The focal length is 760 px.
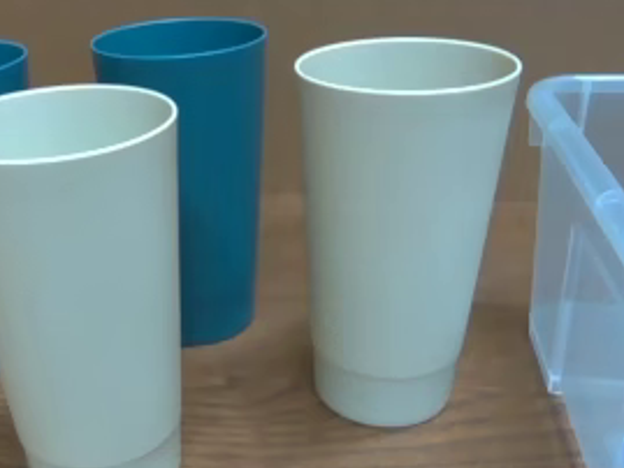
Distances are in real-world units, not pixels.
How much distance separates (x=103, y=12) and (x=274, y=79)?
0.143m

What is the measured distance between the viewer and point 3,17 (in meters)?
0.588

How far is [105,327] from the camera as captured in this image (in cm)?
26.4

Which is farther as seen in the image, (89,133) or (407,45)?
(407,45)

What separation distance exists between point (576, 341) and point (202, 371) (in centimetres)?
18.6

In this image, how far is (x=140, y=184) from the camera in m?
0.251

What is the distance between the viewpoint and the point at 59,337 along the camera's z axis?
260 mm

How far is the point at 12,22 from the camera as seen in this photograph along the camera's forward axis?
0.590 metres

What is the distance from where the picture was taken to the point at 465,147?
0.302 metres

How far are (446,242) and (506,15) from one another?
0.967ft

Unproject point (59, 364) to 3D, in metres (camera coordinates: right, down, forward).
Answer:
(-0.093, 0.048, 0.266)

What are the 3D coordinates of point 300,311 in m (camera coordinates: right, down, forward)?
(-0.009, 0.048, 0.465)

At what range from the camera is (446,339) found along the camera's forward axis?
35.6cm

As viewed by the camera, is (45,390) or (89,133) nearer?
(45,390)

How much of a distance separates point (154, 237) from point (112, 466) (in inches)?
3.99

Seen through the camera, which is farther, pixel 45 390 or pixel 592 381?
pixel 592 381

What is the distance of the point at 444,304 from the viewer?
0.343 meters

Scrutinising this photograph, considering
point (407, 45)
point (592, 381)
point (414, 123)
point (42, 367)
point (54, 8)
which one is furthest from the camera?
point (54, 8)

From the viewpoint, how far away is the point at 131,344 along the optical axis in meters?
0.275

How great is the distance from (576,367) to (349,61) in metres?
0.170

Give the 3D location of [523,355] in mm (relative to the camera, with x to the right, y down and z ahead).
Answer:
(112, 67, 426)

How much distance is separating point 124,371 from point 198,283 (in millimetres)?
137

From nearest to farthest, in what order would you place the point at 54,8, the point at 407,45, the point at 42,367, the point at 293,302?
the point at 42,367 < the point at 407,45 < the point at 293,302 < the point at 54,8
